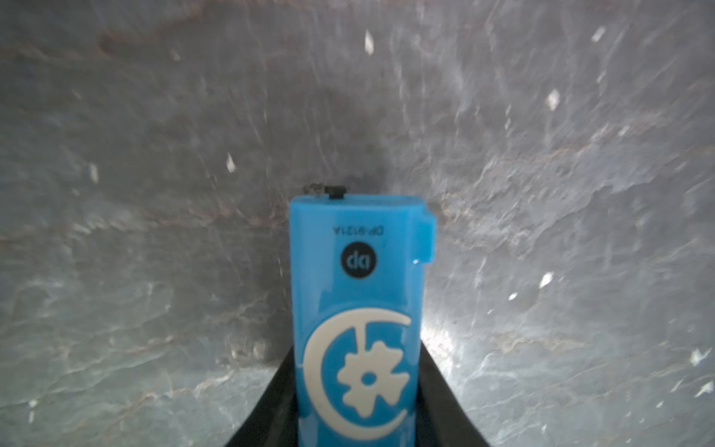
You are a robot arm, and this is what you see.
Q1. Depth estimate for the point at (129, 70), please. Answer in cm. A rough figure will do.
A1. Approximately 7 cm.

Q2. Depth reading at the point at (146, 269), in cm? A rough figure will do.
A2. Approximately 8 cm.

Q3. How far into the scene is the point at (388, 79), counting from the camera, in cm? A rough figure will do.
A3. Approximately 8 cm.

